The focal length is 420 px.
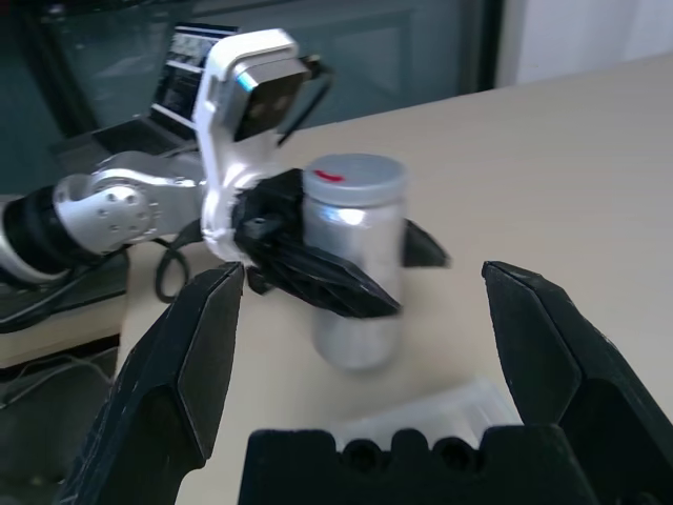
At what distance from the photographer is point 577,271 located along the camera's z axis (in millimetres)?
356

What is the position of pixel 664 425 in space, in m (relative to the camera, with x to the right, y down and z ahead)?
(0.055, 0.028, 0.067)

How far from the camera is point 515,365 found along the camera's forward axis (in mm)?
104

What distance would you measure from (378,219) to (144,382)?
0.155m

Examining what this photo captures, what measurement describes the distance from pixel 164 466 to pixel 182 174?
22.4cm

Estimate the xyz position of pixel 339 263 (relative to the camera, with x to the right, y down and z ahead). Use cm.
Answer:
(0.5, 0.6, 21.0)

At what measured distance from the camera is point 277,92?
0.216 meters

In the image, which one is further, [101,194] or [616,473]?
[101,194]

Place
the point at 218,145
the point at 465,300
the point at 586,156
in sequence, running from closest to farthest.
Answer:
the point at 218,145 → the point at 465,300 → the point at 586,156

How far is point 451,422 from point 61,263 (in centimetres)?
27.0

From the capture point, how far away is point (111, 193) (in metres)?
0.252

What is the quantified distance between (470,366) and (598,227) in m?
0.225

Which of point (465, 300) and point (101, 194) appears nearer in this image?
point (101, 194)

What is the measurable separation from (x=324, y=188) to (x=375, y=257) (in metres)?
0.046

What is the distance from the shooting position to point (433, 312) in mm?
338

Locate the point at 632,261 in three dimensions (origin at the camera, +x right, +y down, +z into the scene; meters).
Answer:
(0.264, 0.008, 0.357)

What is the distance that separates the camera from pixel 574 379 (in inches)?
3.11

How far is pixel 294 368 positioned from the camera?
30.8 cm

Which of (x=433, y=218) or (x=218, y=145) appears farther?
(x=433, y=218)

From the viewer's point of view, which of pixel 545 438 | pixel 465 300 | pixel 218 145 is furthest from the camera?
pixel 465 300

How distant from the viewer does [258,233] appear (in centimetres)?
22.1

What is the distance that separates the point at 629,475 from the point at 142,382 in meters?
0.084

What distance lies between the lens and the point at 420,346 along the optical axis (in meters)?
0.311
